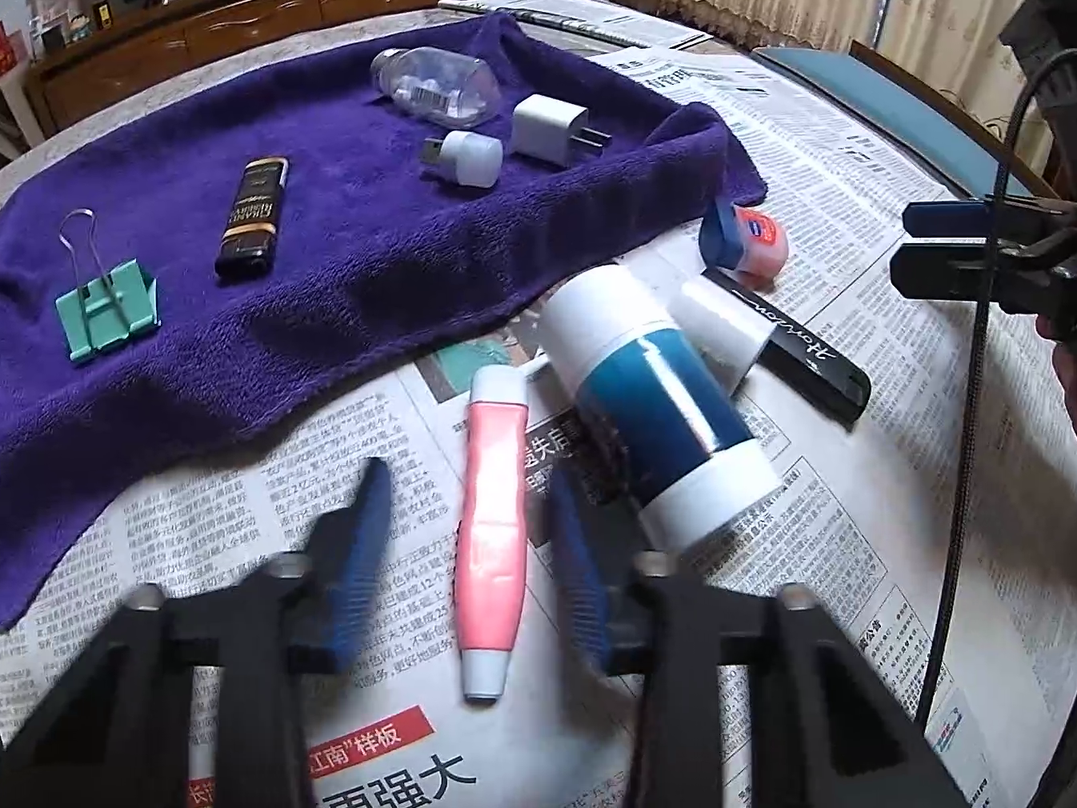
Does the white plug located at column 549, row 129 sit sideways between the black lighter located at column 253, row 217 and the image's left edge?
No
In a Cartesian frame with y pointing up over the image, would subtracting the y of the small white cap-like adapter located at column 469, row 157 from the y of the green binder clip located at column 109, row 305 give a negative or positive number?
Negative
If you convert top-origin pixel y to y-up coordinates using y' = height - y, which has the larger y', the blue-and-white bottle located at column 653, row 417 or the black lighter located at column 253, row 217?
The black lighter
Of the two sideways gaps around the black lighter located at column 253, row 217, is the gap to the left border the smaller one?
Yes
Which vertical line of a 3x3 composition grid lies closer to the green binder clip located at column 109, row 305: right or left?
Left
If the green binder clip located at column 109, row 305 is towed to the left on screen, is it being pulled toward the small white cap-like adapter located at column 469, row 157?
No
